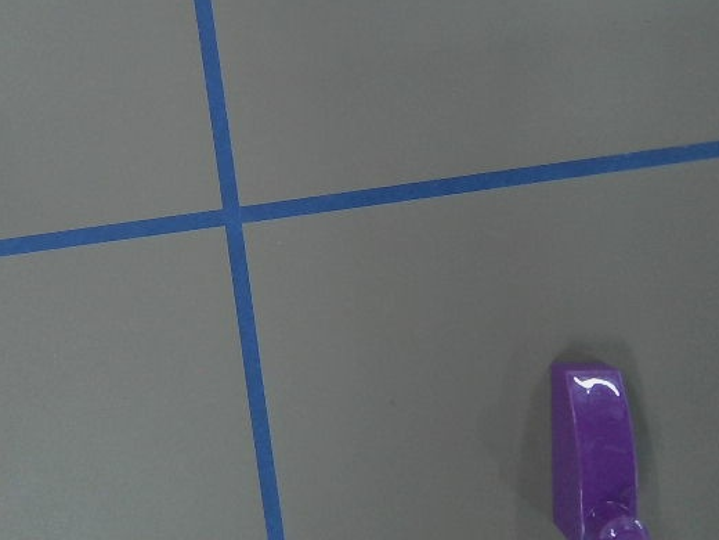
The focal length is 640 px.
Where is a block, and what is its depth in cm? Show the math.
Location: (593, 459)
Endpoints: (552, 451), (635, 450)
Span in the image = √((635 − 552)² + (451 − 450)²) = 83 px
Real span ≈ 4.4 cm
Distance from the camera = focal length × real span ÷ span in the image = 640 × 4.4 ÷ 83 = 33.9 cm
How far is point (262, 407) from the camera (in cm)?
38.4
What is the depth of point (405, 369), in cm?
38.3
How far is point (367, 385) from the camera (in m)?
0.38
